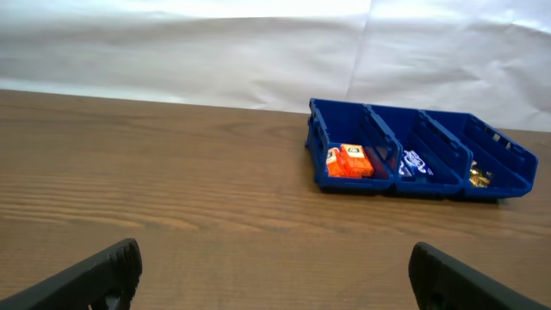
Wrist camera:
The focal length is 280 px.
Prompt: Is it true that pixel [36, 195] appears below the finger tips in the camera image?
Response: Nope.

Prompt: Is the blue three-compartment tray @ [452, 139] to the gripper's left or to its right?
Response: right

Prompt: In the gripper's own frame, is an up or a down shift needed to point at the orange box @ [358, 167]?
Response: down

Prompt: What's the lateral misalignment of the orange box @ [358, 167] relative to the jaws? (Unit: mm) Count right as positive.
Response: 108

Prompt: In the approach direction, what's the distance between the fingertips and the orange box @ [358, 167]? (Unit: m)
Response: 0.284

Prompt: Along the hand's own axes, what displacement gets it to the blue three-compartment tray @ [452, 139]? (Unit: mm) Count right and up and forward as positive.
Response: (241, -81, 309)

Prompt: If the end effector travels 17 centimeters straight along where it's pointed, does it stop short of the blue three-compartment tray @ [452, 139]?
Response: Yep.

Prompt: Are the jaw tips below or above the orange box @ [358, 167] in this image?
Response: Below.

